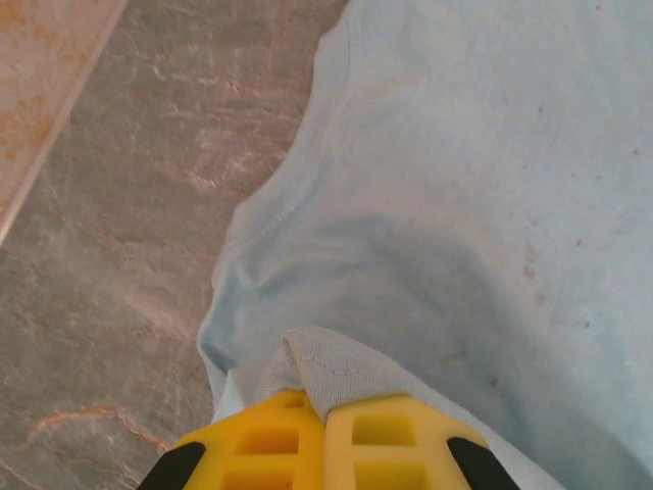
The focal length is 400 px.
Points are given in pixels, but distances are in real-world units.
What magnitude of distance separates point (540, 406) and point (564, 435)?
1.8cm

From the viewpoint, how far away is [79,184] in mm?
274

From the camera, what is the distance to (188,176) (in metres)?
0.256

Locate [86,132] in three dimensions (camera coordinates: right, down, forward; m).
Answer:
(-0.161, -0.078, 0.273)

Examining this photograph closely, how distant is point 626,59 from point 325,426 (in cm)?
23.9

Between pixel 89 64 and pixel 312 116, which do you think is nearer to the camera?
pixel 312 116

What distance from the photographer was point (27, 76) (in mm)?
287

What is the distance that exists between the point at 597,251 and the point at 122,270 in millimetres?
281

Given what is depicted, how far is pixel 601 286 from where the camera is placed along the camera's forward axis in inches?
8.02

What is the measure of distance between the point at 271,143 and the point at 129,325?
0.152m

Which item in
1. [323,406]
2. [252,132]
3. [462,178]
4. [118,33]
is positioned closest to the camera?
[323,406]

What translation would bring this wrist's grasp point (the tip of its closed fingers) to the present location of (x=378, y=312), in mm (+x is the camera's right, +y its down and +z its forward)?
(31, 3, 135)

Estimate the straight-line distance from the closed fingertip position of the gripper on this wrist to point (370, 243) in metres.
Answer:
0.144

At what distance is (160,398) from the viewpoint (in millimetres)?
259

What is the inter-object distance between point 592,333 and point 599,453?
62mm

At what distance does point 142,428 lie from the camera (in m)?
0.262

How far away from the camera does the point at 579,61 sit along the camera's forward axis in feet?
0.678

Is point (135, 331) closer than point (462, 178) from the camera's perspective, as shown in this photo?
No

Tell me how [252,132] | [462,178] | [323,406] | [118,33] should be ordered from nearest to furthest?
1. [323,406]
2. [462,178]
3. [252,132]
4. [118,33]

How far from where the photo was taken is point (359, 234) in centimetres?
23.2

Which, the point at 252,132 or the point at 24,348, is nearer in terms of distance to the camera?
the point at 252,132

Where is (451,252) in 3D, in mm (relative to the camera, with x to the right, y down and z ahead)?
(71, 4, 220)

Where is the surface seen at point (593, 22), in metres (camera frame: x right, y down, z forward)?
(0.140, -0.115, 0.205)

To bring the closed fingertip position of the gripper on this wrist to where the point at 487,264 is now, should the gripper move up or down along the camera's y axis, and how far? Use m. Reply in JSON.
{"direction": "up", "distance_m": 0.024}

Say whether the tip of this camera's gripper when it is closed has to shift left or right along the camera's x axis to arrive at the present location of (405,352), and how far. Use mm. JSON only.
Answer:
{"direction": "right", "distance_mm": 46}

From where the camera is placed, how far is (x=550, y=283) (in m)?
0.209

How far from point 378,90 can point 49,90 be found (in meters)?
0.233
